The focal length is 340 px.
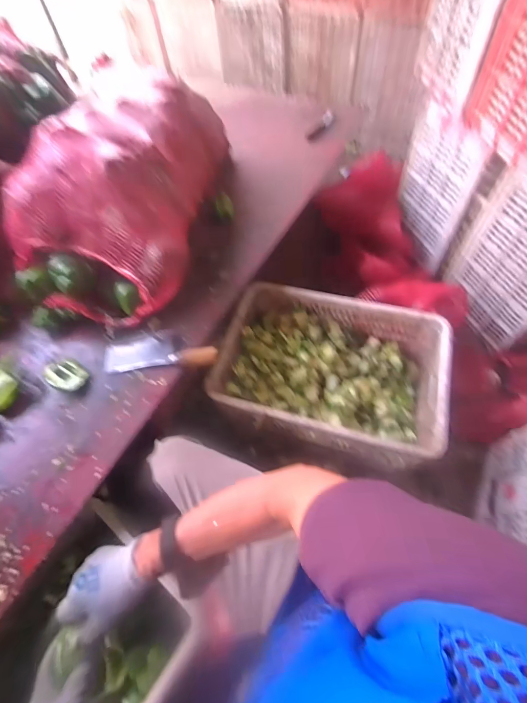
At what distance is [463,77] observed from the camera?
83.6cm

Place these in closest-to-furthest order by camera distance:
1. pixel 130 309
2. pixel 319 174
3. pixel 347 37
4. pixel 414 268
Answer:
pixel 130 309, pixel 319 174, pixel 414 268, pixel 347 37

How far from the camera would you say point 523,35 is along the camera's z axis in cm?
67.2

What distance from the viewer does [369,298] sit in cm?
100.7

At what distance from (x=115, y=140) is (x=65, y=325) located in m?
0.435

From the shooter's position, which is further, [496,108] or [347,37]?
[347,37]

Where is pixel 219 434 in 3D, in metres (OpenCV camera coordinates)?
(-0.142, 0.267, 1.099)

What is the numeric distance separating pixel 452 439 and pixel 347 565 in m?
0.978

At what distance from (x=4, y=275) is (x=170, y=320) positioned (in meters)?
0.494

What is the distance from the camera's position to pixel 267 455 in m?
1.020

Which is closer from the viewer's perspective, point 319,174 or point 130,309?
point 130,309

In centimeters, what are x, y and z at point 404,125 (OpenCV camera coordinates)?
(65.5, -104.8, 157.2)

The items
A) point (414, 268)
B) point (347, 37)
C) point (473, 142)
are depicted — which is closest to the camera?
point (473, 142)

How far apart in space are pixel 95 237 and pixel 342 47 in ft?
5.157

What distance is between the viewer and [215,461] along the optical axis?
24.73 inches

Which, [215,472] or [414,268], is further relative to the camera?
[414,268]

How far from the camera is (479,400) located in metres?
1.037

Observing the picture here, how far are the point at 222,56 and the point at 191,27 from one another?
0.710 ft

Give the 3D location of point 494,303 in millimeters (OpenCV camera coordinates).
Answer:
(705, -148, 1037)

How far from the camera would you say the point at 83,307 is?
80.4 centimetres

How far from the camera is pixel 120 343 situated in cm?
82.8

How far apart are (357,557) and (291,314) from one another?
29.35 inches

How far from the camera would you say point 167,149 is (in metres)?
0.815
